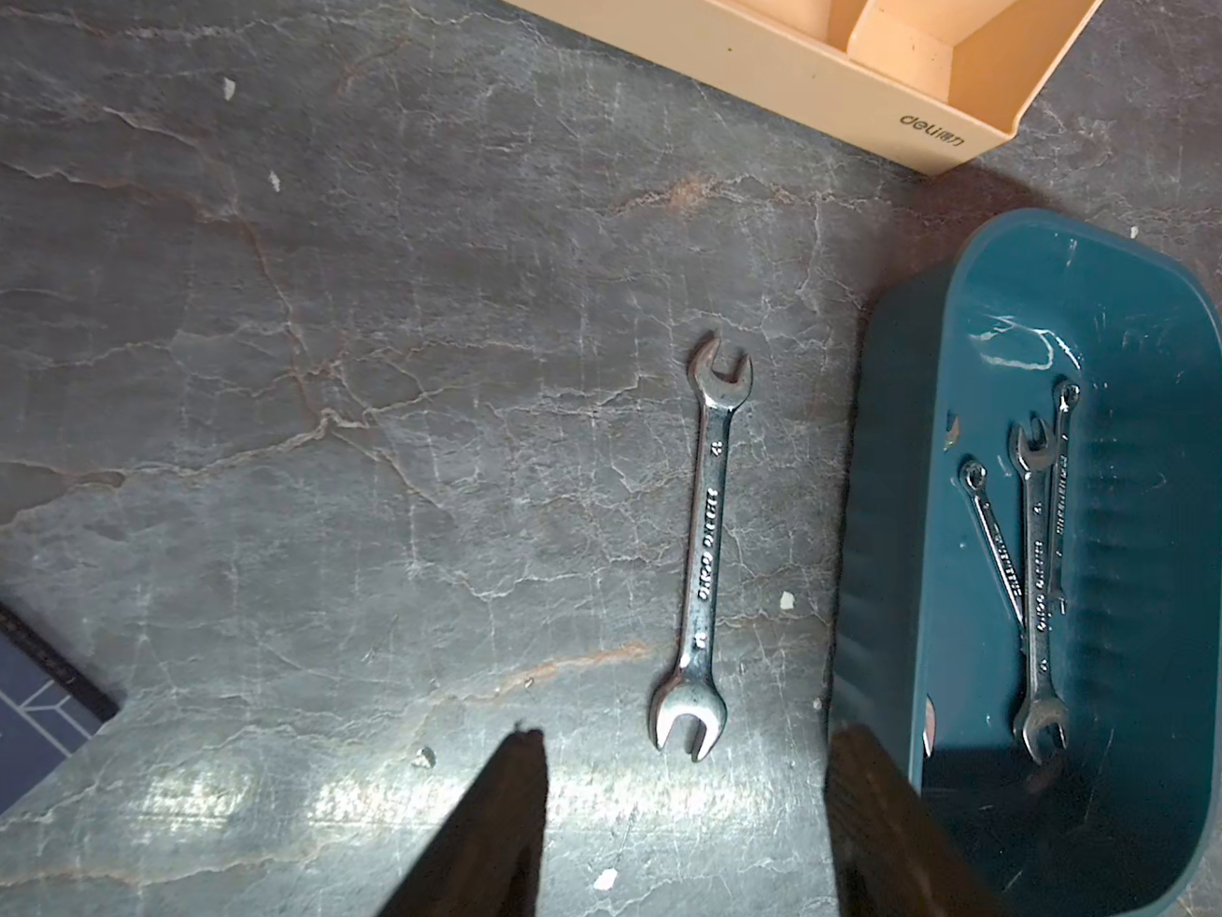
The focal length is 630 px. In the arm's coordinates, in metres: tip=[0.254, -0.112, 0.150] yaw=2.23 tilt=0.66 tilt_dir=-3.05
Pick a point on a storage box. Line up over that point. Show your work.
Storage box: pixel (865, 478)
Where the gripper would land: (537, 582)
Gap right in the picture ≈ 0.126 m
Gap up in the picture ≈ 0.034 m
Picture right, in the arm's axes = (cos(yaw), sin(yaw)) = (cos(2.23), sin(2.23)) = (-0.612, 0.790)
Picture up, in the arm's axes = (-sin(yaw), cos(yaw)) = (-0.790, -0.612)
Move = gap right · picture right + gap up · picture up = 0.126 · (-0.612, 0.790) + 0.034 · (-0.790, -0.612) = (-0.104, 0.079) m
Goal = tip + move = (0.254, -0.112) + (-0.104, 0.079) = (0.150, -0.033) m
Distance to move = √((-0.104)² + 0.079²) = 0.131 m
Lined up before moving (within 0.02 m)? 0.131 ≥ 0.02, so no
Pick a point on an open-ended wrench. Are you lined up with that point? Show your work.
Open-ended wrench: pixel (709, 545)
Where the gripper would land: (537, 582)
Gap right in the picture ≈ 0.066 m
Gap up in the picture ≈ 0.010 m
Picture right, in the arm's axes = (cos(yaw), sin(yaw)) = (cos(2.23), sin(2.23)) = (-0.612, 0.790)
Picture up, in the arm's axes = (-sin(yaw), cos(yaw)) = (-0.790, -0.612)
Move = gap right · picture right + gap up · picture up = 0.066 · (-0.612, 0.790) + 0.010 · (-0.790, -0.612) = (-0.048, 0.046) m
Goal = tip + move = (0.254, -0.112) + (-0.048, 0.046) = (0.206, -0.066) m
Distance to move = √((-0.048)² + 0.046²) = 0.066 m
Lined up (within 0.02 m)? 0.066 ≥ 0.02, so no
